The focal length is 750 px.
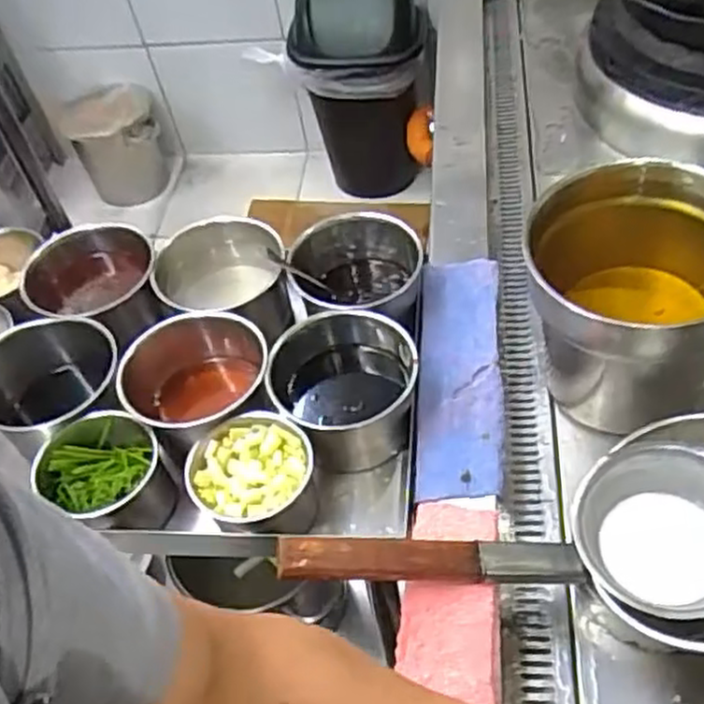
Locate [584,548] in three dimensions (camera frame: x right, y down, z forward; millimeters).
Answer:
(218, 185, 670)

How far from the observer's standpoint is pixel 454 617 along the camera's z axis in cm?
64.9

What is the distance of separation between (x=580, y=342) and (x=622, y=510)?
17.5 centimetres

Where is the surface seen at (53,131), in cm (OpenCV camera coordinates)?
(-81.9, -60.1, 220.3)

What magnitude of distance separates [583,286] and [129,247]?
22.09 inches

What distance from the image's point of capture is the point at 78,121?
2.119 m

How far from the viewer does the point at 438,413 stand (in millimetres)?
808

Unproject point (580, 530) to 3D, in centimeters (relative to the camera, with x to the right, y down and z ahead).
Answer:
(21.8, 17.1, 68.2)

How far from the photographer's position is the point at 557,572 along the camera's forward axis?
672mm

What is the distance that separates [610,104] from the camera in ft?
4.057

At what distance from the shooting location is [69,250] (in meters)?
0.959

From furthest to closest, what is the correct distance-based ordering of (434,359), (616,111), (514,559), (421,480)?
1. (616,111)
2. (434,359)
3. (421,480)
4. (514,559)

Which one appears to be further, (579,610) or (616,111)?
(616,111)

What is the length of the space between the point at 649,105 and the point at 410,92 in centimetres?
95.3

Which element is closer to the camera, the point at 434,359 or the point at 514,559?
the point at 514,559

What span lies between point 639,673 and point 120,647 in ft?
1.846

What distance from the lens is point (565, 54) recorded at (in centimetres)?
146.0

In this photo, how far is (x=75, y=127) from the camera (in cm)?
212.1

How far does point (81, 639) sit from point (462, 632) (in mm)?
457

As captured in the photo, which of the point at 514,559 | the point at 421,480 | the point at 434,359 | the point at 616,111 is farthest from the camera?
the point at 616,111

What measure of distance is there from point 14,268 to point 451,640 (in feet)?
2.436

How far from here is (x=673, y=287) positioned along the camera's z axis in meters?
0.804

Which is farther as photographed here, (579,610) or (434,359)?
(434,359)
